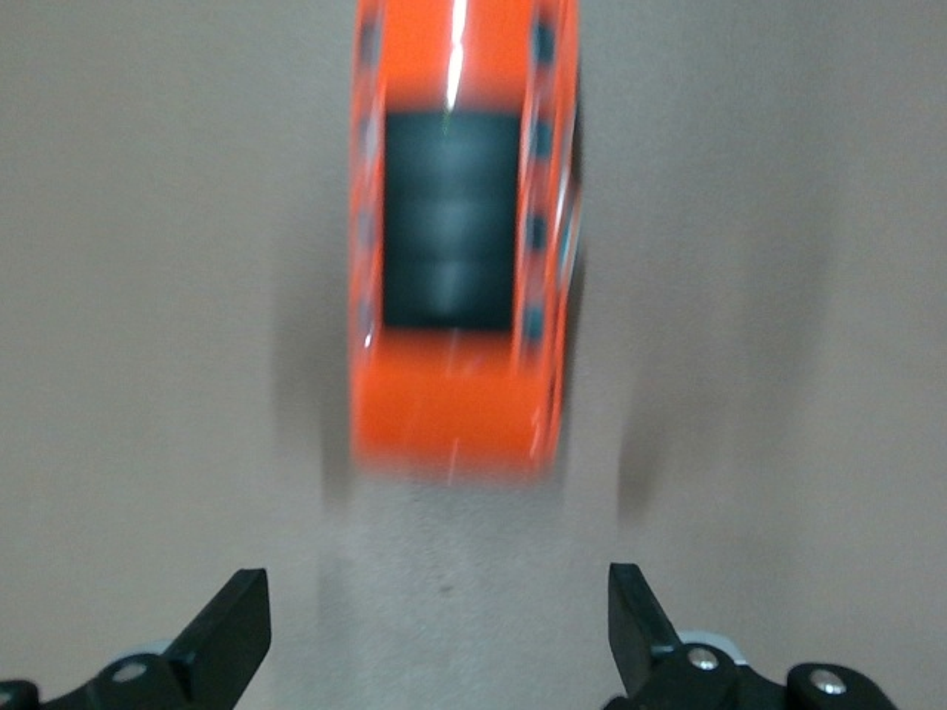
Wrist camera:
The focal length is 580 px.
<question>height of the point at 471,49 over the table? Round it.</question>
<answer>4 cm.</answer>
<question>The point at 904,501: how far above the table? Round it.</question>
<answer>0 cm.</answer>
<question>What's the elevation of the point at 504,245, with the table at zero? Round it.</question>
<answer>4 cm.</answer>
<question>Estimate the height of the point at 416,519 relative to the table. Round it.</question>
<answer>0 cm.</answer>
